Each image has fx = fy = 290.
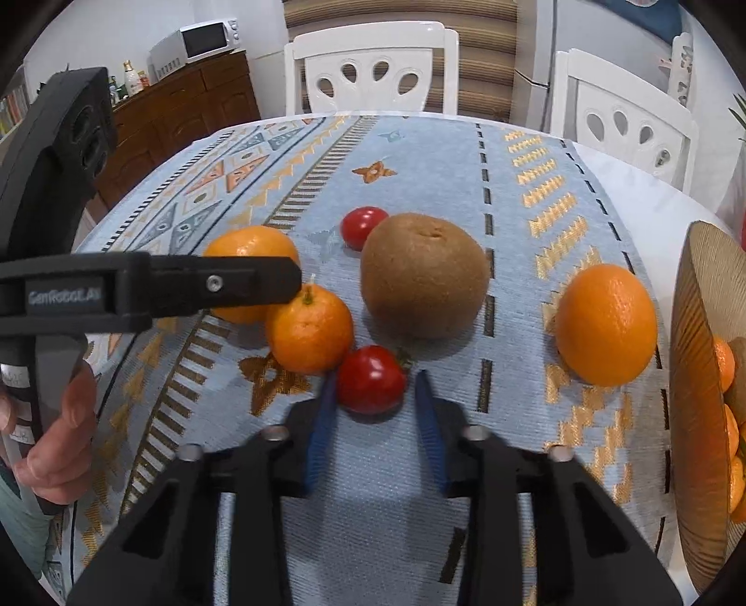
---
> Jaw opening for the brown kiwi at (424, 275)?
5.5 cm.
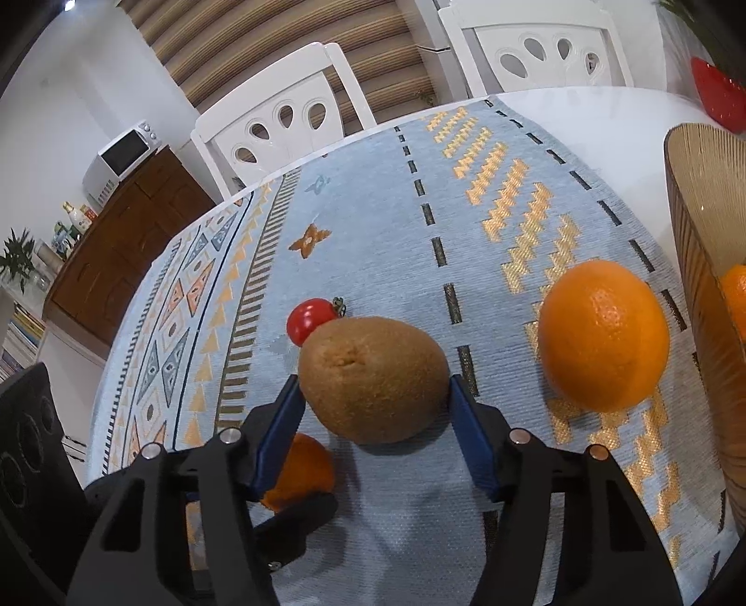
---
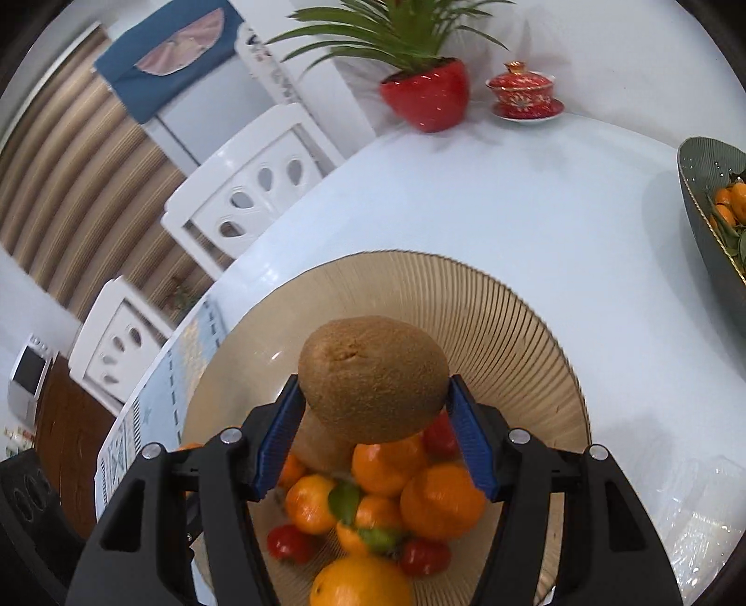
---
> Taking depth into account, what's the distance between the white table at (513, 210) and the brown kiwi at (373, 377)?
24.8 cm.
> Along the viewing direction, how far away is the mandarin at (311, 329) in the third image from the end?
11.2 cm.
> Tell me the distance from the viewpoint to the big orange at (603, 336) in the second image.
6.7 cm.
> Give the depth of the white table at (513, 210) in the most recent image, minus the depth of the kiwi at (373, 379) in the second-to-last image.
16.6 cm.
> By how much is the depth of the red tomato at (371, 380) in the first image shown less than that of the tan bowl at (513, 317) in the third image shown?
2.2 cm.
